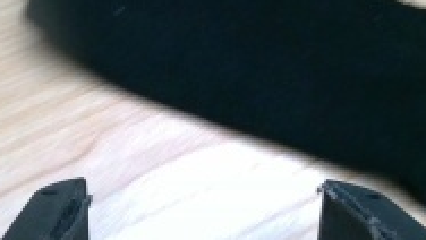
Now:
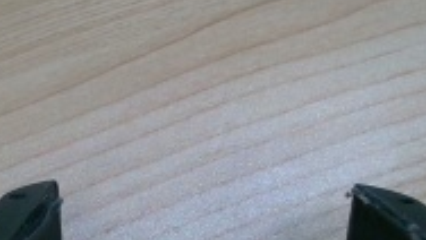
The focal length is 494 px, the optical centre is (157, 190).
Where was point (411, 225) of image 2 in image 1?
on the gripper
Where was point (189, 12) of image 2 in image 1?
out of view
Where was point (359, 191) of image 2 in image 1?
on the gripper
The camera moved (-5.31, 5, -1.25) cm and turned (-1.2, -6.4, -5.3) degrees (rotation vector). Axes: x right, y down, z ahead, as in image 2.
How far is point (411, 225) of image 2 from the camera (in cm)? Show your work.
Same point in image 1: it moves with the camera, so can't triangulate
Depth ≈ 7.1 cm
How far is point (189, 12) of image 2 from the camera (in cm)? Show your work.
Same point in image 1: out of view, so can't triangulate
Depth ≈ 14.9 cm
